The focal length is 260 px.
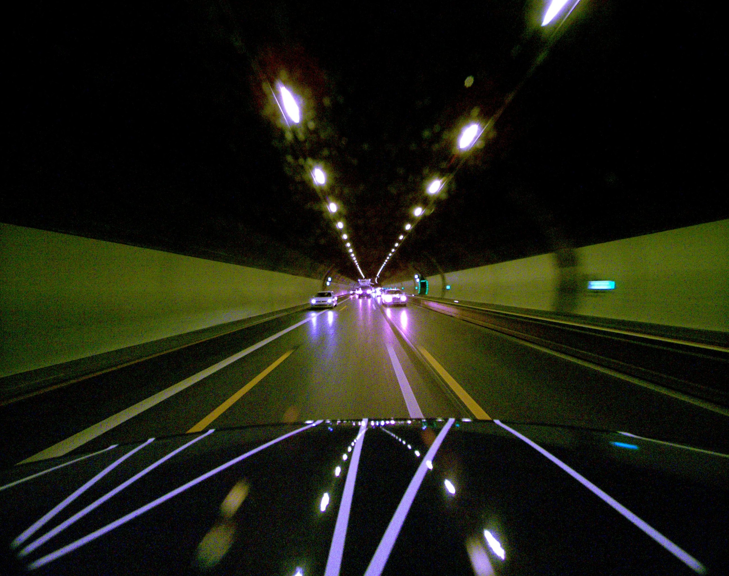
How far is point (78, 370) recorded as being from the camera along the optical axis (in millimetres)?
5708

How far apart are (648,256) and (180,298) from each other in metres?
16.8

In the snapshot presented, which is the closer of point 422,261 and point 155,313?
point 155,313

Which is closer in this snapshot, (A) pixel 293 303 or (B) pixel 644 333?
(B) pixel 644 333

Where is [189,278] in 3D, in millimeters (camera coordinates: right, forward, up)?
(-7139, 10365, 485)

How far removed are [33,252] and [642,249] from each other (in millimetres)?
16911

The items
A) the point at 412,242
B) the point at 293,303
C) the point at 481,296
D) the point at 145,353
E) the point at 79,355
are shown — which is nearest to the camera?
the point at 79,355

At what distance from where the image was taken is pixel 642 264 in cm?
888

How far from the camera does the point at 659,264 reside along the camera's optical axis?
27.5 feet

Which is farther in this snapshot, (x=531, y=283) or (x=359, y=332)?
(x=531, y=283)

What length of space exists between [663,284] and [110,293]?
16856mm

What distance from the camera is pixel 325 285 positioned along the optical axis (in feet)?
138

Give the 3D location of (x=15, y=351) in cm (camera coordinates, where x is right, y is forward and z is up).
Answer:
(-706, 516, -122)

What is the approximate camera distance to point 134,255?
775 centimetres

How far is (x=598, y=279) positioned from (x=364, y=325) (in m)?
9.95

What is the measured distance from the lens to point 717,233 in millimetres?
6856

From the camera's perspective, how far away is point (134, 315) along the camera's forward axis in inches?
312

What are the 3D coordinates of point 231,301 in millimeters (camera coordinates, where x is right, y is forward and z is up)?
(-7126, 13544, -562)

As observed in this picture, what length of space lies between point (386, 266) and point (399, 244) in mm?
35596

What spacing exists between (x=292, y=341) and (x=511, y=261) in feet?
48.6

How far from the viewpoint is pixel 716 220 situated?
6797 mm

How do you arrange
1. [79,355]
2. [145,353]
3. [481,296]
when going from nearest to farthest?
[79,355], [145,353], [481,296]

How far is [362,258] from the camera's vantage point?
174 ft
